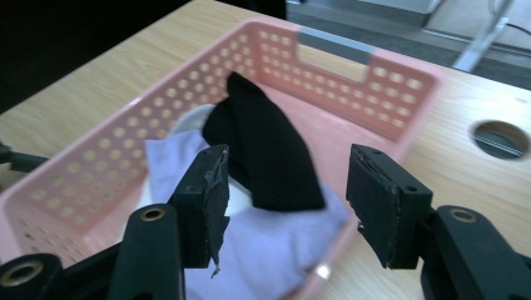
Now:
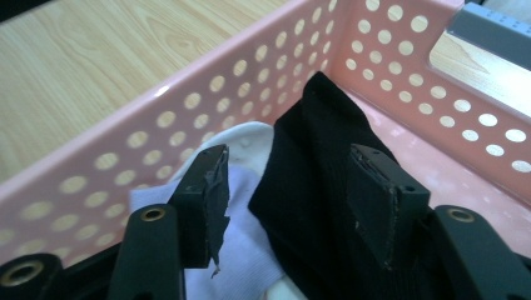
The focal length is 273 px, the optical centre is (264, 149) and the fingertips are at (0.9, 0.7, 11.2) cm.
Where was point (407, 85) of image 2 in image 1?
[295, 75]
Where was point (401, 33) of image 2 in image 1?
[280, 47]
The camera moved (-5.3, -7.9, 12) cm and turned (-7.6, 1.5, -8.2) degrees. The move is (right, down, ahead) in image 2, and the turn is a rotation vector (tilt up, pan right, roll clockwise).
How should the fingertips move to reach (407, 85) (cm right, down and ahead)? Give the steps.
Same point in image 1: (295, 75)
Lens distortion: small
With the camera's turn undone = (295, 75) rotated by (7.6, -1.5, 8.2) degrees = (302, 40)
Shift in x = 302 - 407 = -105 px
Pixels from centre = 302 - 264 = 38 px
Depth = (focal length * move right - pixels from centre * move ahead) / shift = (273 * (-5.3) - 38 * 12) / (-105) = (-1446.9 - 456) / (-105) = -1902.9 / (-105) = 18.1 cm
Right of the camera = (x - centre x) * depth / focal length = (407 - 264) * 18.1 / 273 = 9.5 cm
Down from the camera = (y - centre y) * depth / focal length = (85 - 149) * 18.1 / 273 = -4.2 cm
Offset = (right, down, depth) - fingertips = (9.5, -4.2, 18.1) - (0.9, 0.7, 11.2) = (8.6, -4.9, 6.9) cm
Is that point where the fingertips would close? no
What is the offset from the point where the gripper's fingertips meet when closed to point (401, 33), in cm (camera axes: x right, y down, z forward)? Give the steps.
Same point in image 1: (280, 47)
Lens distortion: small
With the camera's turn undone = (280, 47) rotated by (7.6, -1.5, 8.2) degrees = (292, 7)
Shift in x = 292 - 401 = -109 px
Pixels from centre = 292 - 264 = 28 px
Depth = (focal length * move right - pixels from centre * move ahead) / shift = (273 * (-5.3) - 28 * 12) / (-109) = (-1446.9 - 336) / (-109) = -1782.9 / (-109) = 16.4 cm
Right of the camera = (x - centre x) * depth / focal length = (401 - 264) * 16.4 / 273 = 8.2 cm
Down from the camera = (y - centre y) * depth / focal length = (33 - 149) * 16.4 / 273 = -7.0 cm
Offset = (right, down, depth) - fingertips = (8.2, -7.0, 16.4) - (0.9, 0.7, 11.2) = (7.3, -7.7, 5.2) cm
Is that point where the fingertips would close? no
